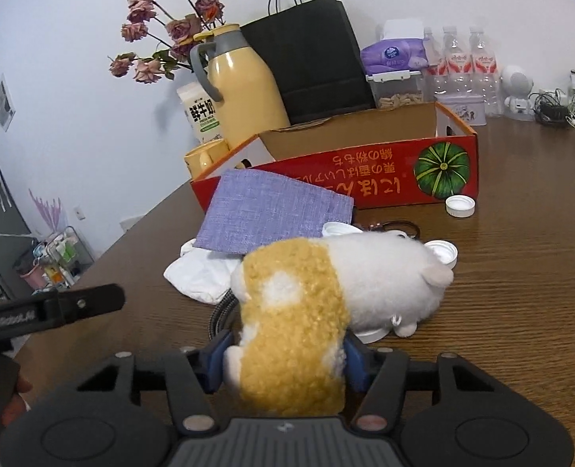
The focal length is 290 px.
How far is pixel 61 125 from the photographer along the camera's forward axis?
1.07 meters

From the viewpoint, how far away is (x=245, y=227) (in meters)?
0.27

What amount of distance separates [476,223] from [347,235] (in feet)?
0.53

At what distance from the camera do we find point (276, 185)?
29.1cm

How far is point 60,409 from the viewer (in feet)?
0.14

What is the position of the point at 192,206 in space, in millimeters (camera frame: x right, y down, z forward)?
(-171, -50, 515)

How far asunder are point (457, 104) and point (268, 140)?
385mm

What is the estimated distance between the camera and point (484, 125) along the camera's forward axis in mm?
479

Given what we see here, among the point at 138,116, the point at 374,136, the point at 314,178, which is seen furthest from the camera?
the point at 138,116

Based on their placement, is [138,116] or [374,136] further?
[138,116]

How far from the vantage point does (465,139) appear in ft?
0.75

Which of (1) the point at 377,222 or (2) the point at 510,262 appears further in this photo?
(1) the point at 377,222

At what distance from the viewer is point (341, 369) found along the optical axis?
10.4cm

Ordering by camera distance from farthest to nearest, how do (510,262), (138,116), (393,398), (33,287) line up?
(33,287)
(138,116)
(510,262)
(393,398)

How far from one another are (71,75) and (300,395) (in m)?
1.45

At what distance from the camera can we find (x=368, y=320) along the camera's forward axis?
0.13 metres

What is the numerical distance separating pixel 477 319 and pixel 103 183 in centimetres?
147.0

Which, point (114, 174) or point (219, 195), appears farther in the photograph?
point (114, 174)

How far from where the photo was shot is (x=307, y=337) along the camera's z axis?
0.11m

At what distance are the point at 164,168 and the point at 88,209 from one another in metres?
0.72

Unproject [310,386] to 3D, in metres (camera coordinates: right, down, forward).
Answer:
(0.008, 0.055, 0.097)

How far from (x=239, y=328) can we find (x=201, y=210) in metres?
0.31

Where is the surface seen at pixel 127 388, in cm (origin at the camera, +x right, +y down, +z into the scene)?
(-4.3, 4.0, 6.1)
